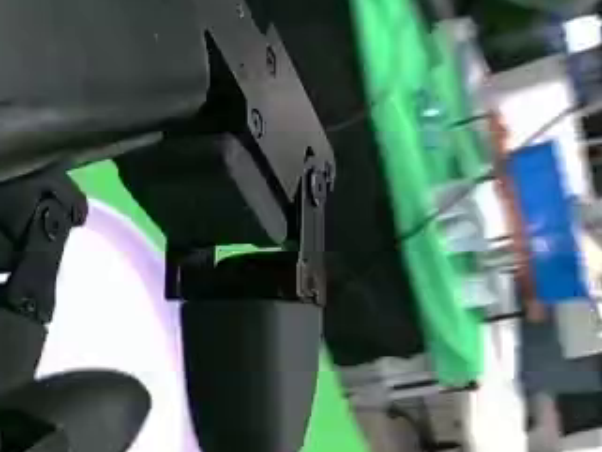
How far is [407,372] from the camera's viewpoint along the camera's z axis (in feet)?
3.51

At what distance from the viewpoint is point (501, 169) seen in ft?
3.57

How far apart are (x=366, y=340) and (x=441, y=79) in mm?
494

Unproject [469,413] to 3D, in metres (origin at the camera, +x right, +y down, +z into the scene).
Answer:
(0.257, 0.288, 1.136)

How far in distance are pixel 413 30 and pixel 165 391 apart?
0.86 metres

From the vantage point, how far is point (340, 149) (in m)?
0.95

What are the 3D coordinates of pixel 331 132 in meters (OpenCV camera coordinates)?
(0.035, -0.115, 0.946)

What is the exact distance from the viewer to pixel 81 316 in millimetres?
368

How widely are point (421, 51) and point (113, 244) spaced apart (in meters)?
0.86

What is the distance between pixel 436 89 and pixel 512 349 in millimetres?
704

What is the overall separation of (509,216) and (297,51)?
0.39 meters

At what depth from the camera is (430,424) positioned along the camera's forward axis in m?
3.27

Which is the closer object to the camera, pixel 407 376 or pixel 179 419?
pixel 179 419

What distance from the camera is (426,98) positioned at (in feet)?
3.67

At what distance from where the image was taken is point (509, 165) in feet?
3.57

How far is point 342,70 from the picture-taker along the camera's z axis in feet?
3.05

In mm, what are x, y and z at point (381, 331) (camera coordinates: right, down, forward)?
(111, 148, 1042)

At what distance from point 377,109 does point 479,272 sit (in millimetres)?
311

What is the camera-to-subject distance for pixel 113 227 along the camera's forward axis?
391 mm
